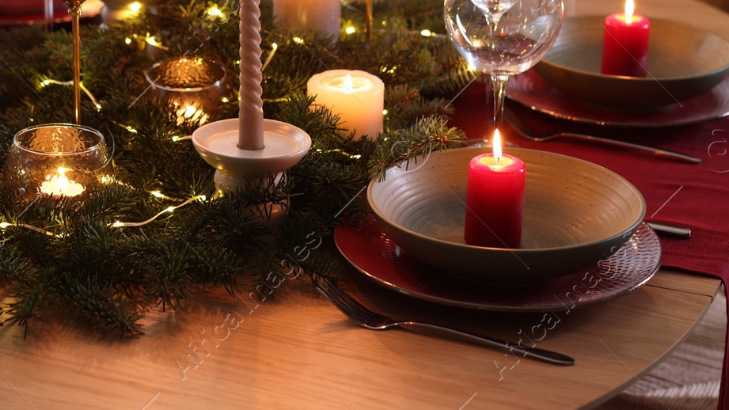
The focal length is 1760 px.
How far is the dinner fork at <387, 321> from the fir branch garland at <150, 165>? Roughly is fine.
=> Somewhere around 0.3 meters.
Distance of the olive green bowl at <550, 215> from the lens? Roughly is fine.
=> 1.5 meters or so.
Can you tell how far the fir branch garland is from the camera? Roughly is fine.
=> Estimated at 1.6 meters.
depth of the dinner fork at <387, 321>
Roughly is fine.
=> I'd say 1.4 meters.
